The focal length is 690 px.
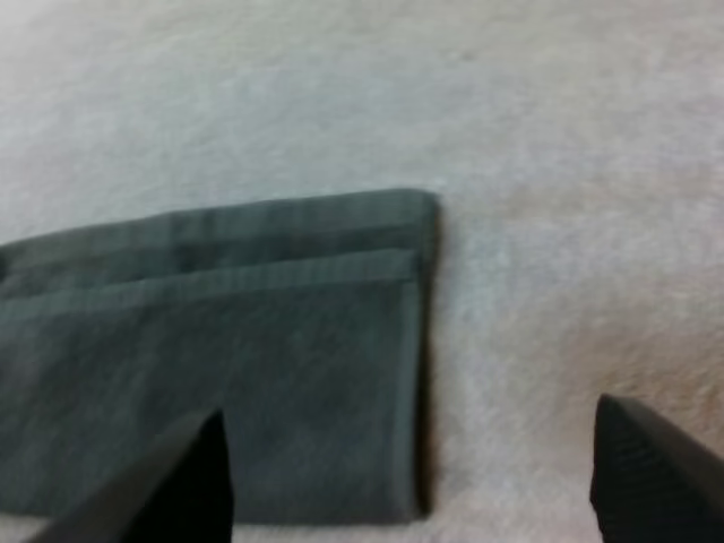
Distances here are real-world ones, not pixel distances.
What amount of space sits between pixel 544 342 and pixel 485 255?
50 mm

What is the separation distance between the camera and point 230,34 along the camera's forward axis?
431 mm

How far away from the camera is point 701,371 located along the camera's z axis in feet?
0.916

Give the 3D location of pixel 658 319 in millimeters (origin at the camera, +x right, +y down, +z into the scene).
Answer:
(121, 16, 291)

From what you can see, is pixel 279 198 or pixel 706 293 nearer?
pixel 706 293

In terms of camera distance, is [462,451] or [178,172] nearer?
[462,451]

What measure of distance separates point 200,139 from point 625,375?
0.902 feet

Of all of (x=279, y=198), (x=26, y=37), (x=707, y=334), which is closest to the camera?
(x=707, y=334)

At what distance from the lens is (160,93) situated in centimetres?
44.2

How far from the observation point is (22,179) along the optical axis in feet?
1.549

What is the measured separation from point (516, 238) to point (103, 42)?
1.079 ft

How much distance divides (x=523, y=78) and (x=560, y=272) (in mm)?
103

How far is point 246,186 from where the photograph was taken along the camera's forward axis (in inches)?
15.54

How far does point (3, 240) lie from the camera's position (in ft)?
1.515

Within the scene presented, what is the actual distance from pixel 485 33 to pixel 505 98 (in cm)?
4.1

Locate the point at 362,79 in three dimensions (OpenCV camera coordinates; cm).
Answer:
(-0.4, -11.2, 38.1)

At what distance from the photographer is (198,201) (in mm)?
406

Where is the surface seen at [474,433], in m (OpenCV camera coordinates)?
(0.046, 0.067, 0.306)

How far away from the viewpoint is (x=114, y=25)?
47.8cm

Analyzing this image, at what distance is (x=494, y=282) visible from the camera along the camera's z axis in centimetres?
32.1

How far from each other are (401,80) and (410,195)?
7.2cm

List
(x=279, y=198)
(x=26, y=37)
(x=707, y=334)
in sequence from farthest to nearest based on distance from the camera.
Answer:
1. (x=26, y=37)
2. (x=279, y=198)
3. (x=707, y=334)

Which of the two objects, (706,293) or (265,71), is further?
(265,71)
